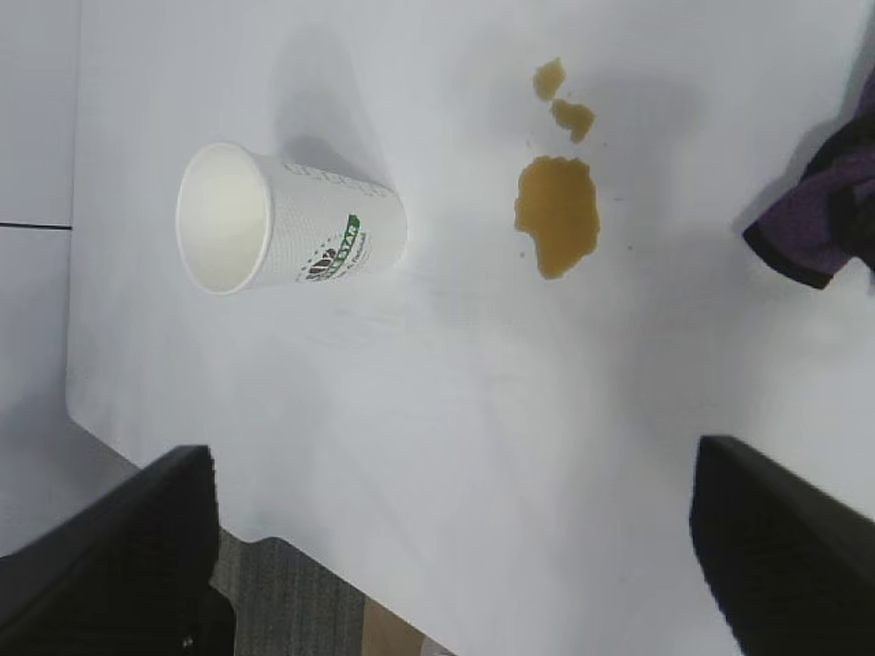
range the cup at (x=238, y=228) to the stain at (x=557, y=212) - 6.8 inches
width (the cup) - 2.5 inches
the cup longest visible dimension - 5.1 inches
